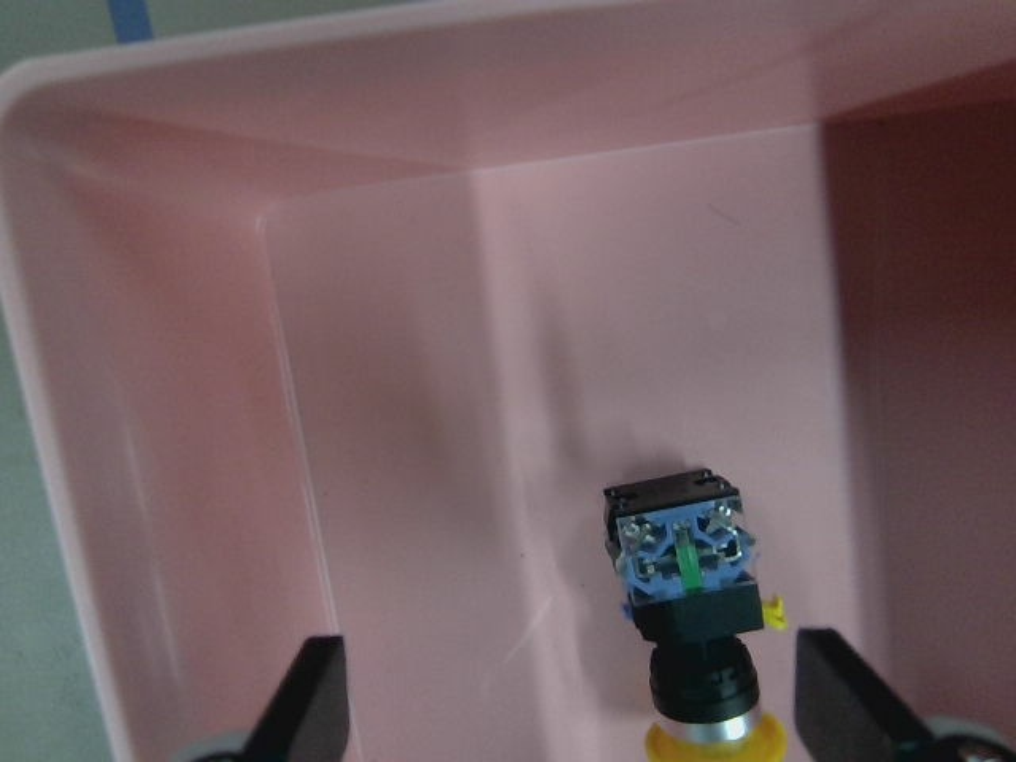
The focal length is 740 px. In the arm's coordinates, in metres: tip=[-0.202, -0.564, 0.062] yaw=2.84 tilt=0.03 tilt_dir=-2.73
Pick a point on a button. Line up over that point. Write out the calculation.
Button: at (689, 604)
Spot straight below the gripper: (548, 563)
Offset right in the image ≈ 0.035 m
Offset up in the image ≈ -0.003 m
Image right, in the arm's axes = (cos(yaw), sin(yaw)) = (cos(2.84), sin(2.84)) = (-0.955, 0.297)
Image up, in the arm's axes = (-sin(yaw), cos(yaw)) = (-0.297, -0.955)
Move = offset right × image right + offset up × image up = 0.035 × (-0.955, 0.297) + (-0.003) × (-0.297, -0.955) = (-0.033, 0.013) m
Target = tip + move = (-0.202, -0.564) + (-0.033, 0.013) = (-0.235, -0.551) m
Length of the move = √((-0.033)² + 0.013²) = 0.035 m
Already lined up (within 0.02 m)? 0.035 ≥ 0.02, so no
